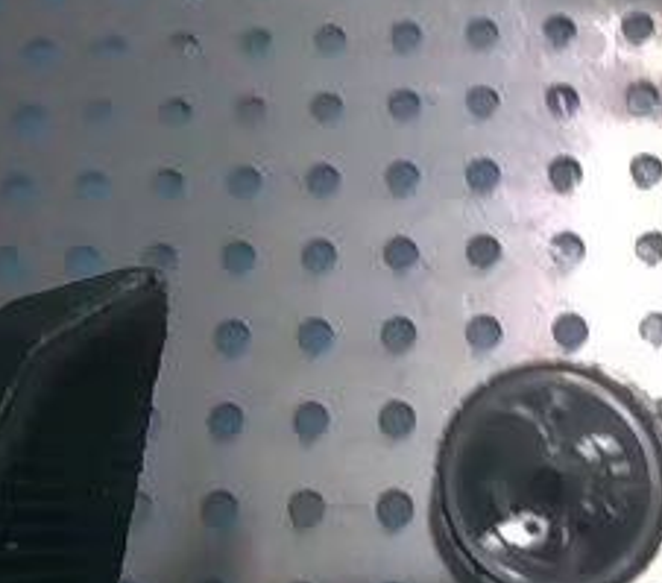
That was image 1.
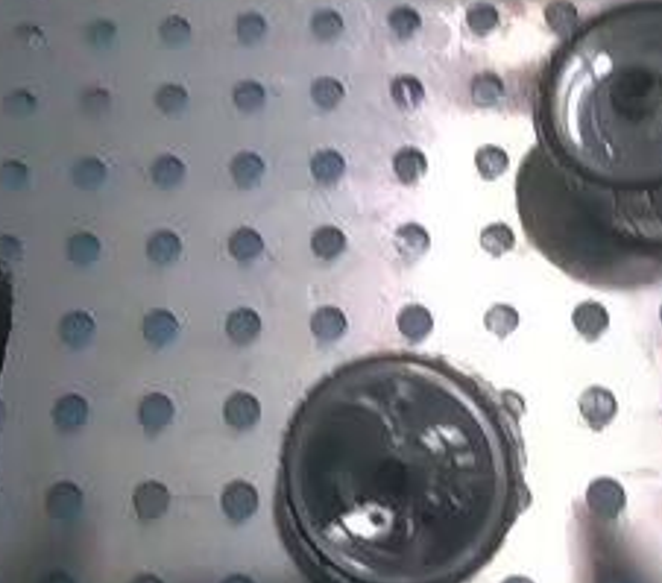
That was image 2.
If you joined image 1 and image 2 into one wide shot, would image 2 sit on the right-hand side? yes
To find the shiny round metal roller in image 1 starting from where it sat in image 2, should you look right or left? right
